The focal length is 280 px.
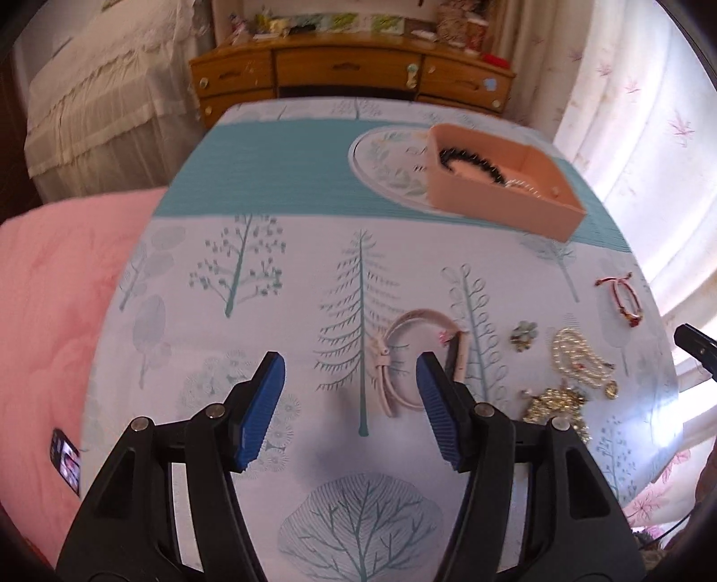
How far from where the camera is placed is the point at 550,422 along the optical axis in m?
0.06

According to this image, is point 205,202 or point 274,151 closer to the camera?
point 205,202

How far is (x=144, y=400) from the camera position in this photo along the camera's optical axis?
152 millimetres

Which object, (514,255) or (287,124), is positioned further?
(287,124)

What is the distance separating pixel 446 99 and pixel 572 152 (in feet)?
1.56

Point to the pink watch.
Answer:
(416, 357)

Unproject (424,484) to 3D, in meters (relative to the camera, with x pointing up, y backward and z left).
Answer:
(-0.128, -0.135, -0.046)

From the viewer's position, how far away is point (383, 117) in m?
0.39

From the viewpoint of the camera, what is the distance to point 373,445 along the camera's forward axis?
150 millimetres

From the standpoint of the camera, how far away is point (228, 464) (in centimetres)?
6.1

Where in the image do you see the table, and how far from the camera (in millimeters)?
(277, 285), 212 millimeters

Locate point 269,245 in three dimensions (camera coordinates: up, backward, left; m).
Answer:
(0.032, -0.234, 0.073)

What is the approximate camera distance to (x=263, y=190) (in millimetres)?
276

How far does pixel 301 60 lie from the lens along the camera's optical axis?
27.29 inches

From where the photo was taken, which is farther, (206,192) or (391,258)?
(206,192)

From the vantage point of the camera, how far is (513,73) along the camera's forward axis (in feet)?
2.04

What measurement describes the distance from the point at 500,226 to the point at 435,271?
105mm

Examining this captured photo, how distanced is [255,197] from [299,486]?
26.4 cm

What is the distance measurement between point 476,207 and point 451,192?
1.21 inches
